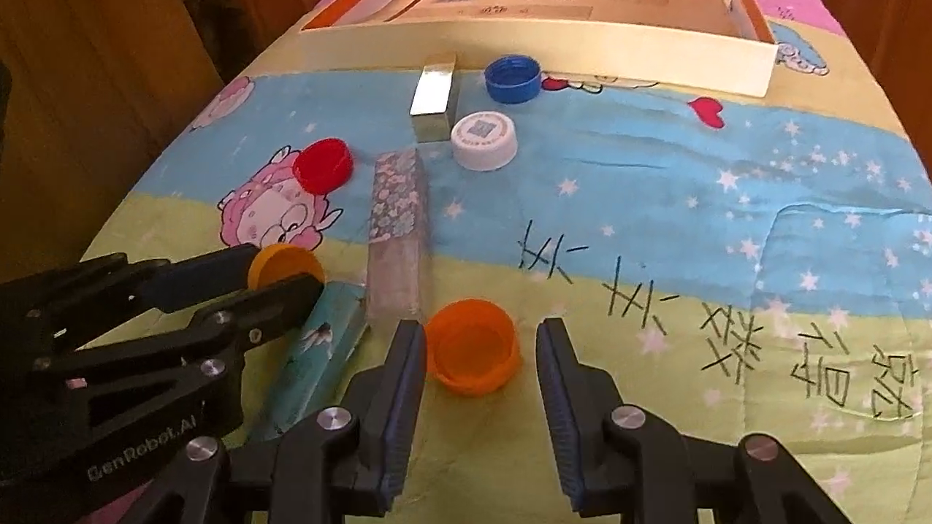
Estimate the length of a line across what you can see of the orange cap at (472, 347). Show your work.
True size ≈ 3.0 cm
Endpoints: (469, 298), (476, 395)
Size in pixels = sqrt((476 - 469)^2 + (395 - 298)^2) = 97 px
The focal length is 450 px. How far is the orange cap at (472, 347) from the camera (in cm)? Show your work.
Depth = focal length * true size / size in pixels = 450 * 3.0 / 97 = 13.9 cm
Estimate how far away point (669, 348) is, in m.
0.14
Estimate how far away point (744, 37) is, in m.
0.24
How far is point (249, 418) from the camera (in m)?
0.14
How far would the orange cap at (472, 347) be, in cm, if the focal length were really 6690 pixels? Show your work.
Depth = focal length * true size / size in pixels = 6690 * 3.0 / 97 = 206.9 cm
